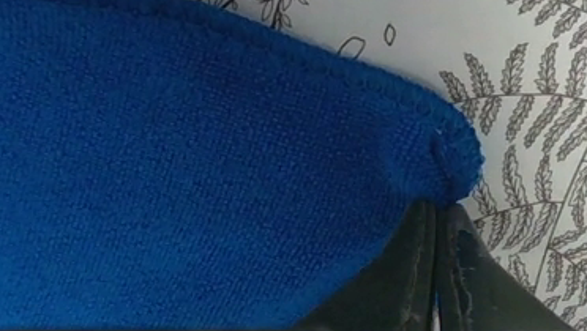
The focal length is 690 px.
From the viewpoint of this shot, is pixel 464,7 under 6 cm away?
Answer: nope
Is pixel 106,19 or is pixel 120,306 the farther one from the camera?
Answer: pixel 120,306
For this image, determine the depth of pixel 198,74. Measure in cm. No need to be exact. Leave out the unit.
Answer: 14
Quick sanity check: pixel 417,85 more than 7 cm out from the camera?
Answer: yep
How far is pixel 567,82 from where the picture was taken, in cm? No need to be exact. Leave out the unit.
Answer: 13
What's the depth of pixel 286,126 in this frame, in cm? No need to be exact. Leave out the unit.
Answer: 15
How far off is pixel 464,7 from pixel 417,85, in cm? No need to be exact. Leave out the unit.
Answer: 2
